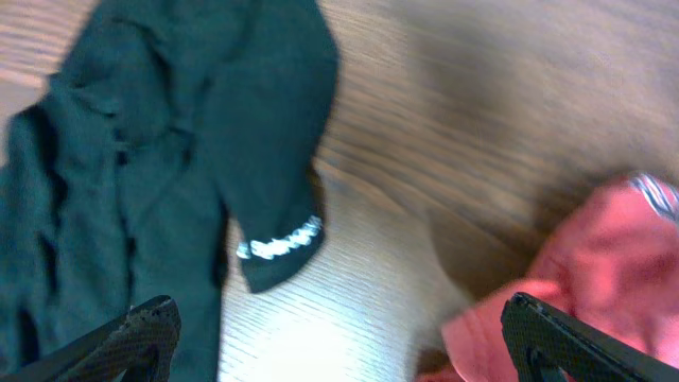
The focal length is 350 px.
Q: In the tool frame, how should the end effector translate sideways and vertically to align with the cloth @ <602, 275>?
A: 14.3 centimeters right and 5.2 centimeters down
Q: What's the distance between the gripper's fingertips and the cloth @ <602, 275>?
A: about 17.1 centimeters
